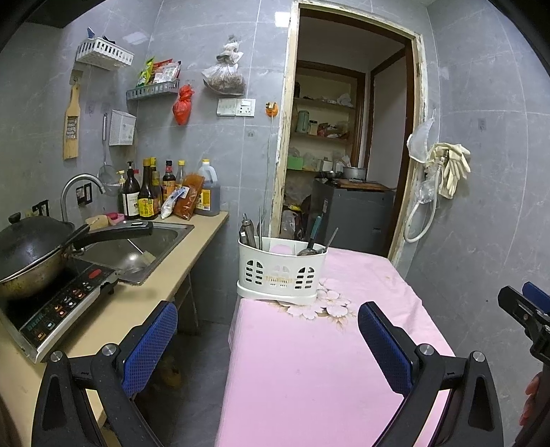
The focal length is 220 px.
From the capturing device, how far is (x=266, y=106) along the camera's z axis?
864mm

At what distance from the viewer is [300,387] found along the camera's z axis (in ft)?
0.858

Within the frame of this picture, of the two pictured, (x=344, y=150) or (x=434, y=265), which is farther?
(x=344, y=150)

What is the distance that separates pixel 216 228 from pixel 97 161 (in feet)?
1.961

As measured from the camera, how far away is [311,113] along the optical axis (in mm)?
2069

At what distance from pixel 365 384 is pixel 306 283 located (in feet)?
0.787

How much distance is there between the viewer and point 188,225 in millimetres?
807

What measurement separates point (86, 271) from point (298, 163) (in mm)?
1927

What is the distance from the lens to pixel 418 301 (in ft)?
1.564

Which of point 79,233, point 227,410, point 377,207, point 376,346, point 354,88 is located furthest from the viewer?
point 354,88

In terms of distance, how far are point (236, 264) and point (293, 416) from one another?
0.931 meters

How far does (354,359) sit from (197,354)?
3.336 ft

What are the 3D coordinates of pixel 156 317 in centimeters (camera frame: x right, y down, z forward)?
(-5.4, 4.2, 8.2)

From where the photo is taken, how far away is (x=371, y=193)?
1.363 m

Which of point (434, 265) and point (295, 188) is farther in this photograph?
point (295, 188)

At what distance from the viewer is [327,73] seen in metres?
1.837

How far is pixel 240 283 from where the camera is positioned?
18.33 inches

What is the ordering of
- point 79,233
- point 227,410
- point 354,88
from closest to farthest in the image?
point 227,410, point 79,233, point 354,88

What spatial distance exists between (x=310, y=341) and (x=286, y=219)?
5.286ft

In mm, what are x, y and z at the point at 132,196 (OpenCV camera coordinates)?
(-597, -125, 775)

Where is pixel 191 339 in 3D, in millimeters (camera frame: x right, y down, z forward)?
(-493, 677, 1088)

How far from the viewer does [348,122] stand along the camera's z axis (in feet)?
6.813

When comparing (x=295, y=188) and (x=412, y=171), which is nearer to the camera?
(x=412, y=171)
